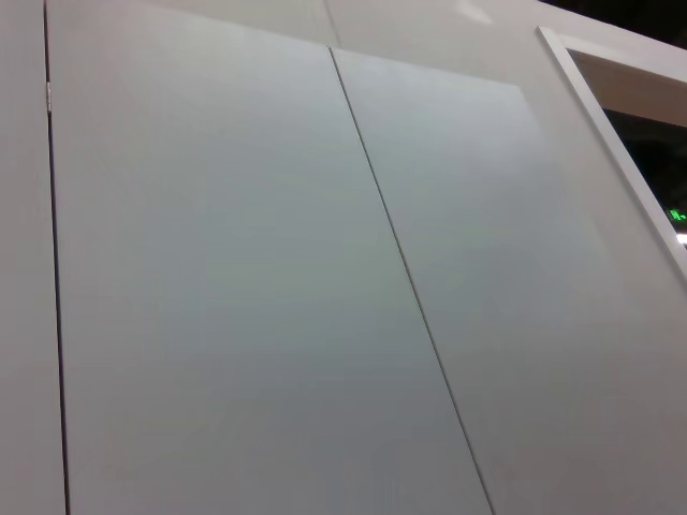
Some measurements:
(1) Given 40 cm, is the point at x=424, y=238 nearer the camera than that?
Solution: no
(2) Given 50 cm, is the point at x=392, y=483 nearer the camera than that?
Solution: no
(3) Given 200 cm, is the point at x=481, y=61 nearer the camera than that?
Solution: yes
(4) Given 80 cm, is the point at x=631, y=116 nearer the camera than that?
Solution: no
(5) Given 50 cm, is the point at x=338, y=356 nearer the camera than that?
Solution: no
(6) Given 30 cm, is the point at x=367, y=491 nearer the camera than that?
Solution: no
